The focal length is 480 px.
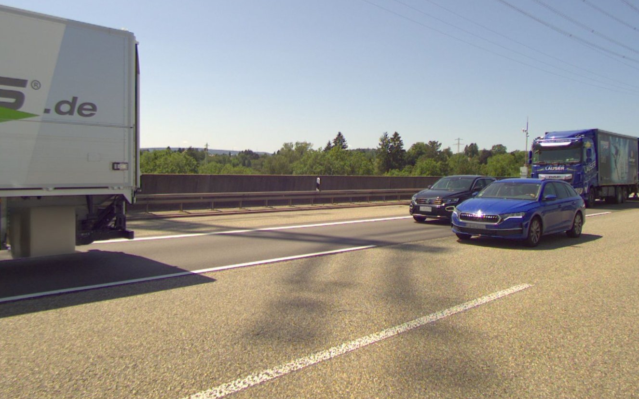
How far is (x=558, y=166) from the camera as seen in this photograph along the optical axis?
82.9ft

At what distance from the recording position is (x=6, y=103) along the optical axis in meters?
6.08

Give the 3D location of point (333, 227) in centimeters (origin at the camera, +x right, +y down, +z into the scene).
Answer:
(38, 75, 1391)

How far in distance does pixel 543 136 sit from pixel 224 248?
21731 millimetres

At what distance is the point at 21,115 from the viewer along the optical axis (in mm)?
6218

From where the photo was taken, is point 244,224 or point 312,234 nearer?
point 312,234

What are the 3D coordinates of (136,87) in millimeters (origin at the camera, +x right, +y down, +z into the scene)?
(-2936, -1718, 7369)

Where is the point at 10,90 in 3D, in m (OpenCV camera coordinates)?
(-4.20, -1.42, 6.11)

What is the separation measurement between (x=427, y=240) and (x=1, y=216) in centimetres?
845

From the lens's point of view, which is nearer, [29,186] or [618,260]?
[29,186]

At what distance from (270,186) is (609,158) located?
18.6 m

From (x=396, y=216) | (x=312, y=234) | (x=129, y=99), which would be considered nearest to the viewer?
(x=129, y=99)

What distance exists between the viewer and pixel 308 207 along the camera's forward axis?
800 inches

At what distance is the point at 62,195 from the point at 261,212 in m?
11.4

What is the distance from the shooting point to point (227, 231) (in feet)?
40.7

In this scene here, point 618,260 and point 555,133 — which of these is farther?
point 555,133

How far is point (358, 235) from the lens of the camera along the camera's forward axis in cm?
1194

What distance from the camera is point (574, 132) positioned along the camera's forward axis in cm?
2517

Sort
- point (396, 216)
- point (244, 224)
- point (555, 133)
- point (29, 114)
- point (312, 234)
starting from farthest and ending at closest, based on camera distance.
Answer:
1. point (555, 133)
2. point (396, 216)
3. point (244, 224)
4. point (312, 234)
5. point (29, 114)

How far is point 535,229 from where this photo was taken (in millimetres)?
10762

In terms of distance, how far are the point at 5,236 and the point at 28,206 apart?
508 millimetres

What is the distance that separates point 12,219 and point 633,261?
10387 mm

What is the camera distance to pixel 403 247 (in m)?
10.0
